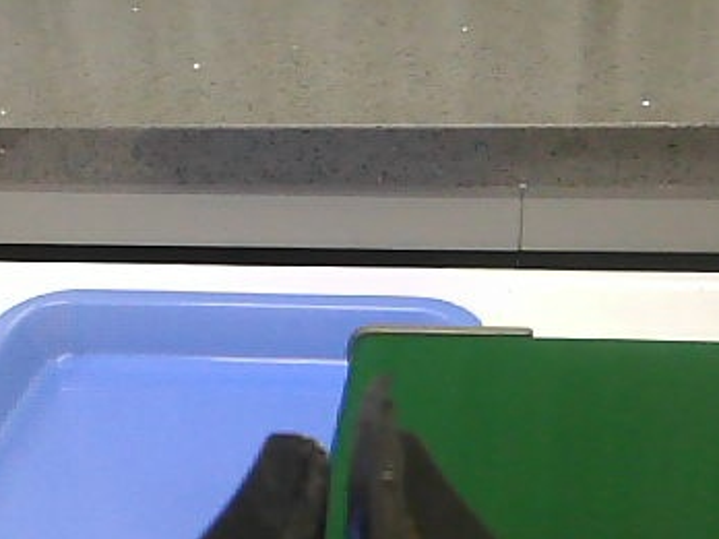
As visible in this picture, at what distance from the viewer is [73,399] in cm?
52.7

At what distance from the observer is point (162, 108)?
2.077 feet

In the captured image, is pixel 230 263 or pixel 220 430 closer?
pixel 220 430

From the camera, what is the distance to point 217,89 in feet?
2.162

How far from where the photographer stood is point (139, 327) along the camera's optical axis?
55.4cm

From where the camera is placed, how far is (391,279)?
0.626 metres

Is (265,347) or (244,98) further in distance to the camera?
(244,98)

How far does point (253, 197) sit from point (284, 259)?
0.162ft

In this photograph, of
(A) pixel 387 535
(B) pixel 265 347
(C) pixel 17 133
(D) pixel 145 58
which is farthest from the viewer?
(D) pixel 145 58

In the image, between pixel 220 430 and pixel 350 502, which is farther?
pixel 220 430

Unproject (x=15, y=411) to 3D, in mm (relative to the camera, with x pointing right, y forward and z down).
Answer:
(-176, 517, 73)

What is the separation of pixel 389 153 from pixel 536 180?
0.288 ft

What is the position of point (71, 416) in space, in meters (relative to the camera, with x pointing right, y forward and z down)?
(-0.146, 0.514, 0.075)

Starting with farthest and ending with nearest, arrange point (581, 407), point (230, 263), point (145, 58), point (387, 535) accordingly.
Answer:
point (145, 58) → point (230, 263) → point (581, 407) → point (387, 535)

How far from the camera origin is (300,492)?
98mm

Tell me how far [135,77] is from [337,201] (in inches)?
6.95

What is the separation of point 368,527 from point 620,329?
0.494m

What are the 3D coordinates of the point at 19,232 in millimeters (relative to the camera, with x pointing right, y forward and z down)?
(-224, 666, -25)

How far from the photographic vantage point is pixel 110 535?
0.437 m

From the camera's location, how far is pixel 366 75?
0.669 meters

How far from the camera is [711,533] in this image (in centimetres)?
33.5

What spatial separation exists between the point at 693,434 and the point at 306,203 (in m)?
0.313
